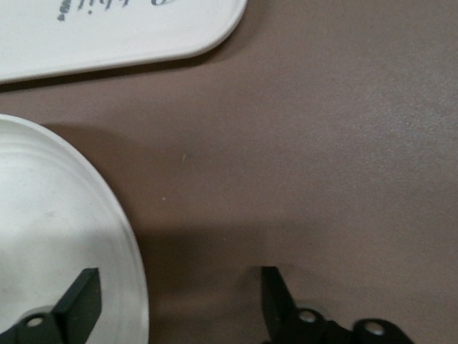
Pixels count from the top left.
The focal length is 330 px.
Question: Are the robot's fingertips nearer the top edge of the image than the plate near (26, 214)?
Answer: No.

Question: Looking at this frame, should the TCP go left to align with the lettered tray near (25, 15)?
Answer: Yes

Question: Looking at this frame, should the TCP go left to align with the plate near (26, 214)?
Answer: Yes

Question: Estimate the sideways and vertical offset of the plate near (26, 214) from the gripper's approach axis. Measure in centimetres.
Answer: To line the gripper up with the plate near (26, 214) in its own frame, it should move 9.0 cm left and 2.4 cm up.

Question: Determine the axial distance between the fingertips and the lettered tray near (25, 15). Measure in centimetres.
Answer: Around 5.7 cm to go.

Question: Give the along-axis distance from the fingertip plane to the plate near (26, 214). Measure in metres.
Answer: About 0.028 m along the axis.

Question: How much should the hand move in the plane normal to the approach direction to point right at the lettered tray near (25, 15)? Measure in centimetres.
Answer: It's 9.9 cm left and 14.3 cm up in the gripper's frame.

